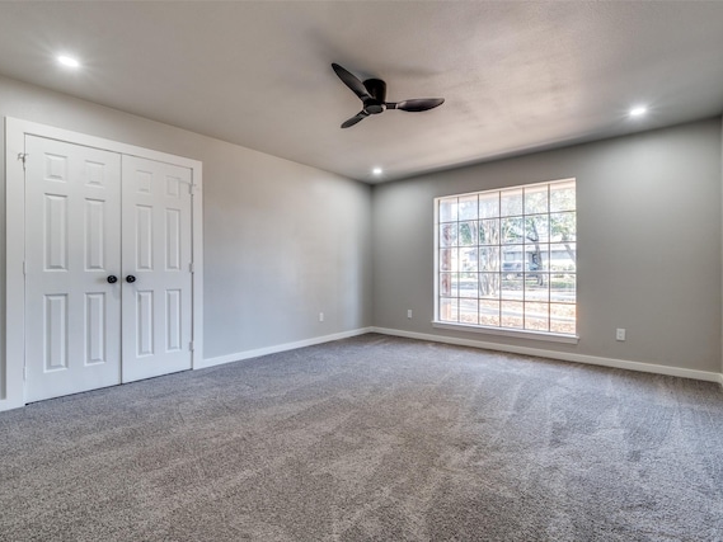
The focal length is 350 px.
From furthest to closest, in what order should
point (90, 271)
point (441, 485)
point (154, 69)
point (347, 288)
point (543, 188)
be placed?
point (347, 288)
point (543, 188)
point (90, 271)
point (154, 69)
point (441, 485)

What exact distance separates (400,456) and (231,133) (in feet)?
11.9

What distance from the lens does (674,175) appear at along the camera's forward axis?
3.49 metres

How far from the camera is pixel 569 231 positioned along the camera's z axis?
4.18 meters

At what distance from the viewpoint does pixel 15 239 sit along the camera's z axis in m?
2.94

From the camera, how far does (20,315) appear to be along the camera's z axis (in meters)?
2.96

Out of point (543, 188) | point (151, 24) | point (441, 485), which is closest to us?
point (441, 485)

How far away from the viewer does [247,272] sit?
4433mm

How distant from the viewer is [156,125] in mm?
3716

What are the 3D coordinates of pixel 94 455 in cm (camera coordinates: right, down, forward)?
(-159, 110, 219)

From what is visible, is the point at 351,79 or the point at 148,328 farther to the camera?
the point at 148,328

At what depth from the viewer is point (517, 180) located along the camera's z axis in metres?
4.51

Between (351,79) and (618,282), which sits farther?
(618,282)

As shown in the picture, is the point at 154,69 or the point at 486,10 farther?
the point at 154,69

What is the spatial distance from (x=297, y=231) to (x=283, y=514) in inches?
150

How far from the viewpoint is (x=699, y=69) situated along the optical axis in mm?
2502

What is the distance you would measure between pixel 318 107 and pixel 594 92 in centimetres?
236

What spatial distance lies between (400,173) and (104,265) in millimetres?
3908

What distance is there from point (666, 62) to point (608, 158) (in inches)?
61.7

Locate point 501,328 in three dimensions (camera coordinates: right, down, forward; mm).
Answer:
(1892, 771, 4691)

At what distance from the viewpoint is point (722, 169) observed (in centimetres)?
319

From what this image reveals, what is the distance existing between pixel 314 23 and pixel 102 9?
3.93ft

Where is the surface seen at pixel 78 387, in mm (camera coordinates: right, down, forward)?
(-2505, 1036, 3257)
